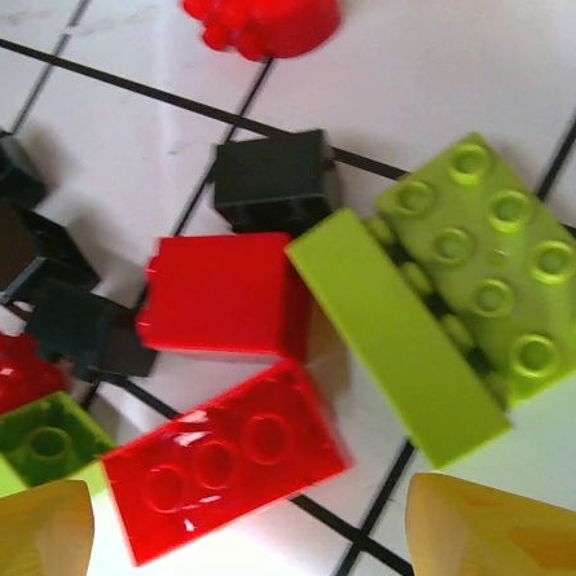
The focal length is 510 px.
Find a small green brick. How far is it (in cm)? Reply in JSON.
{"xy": [449, 410], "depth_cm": 11.0}
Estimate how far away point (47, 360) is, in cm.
16.0
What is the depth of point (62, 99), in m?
0.215
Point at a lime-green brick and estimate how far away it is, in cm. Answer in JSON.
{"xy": [533, 298], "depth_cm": 11.8}
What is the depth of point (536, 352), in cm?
11.5
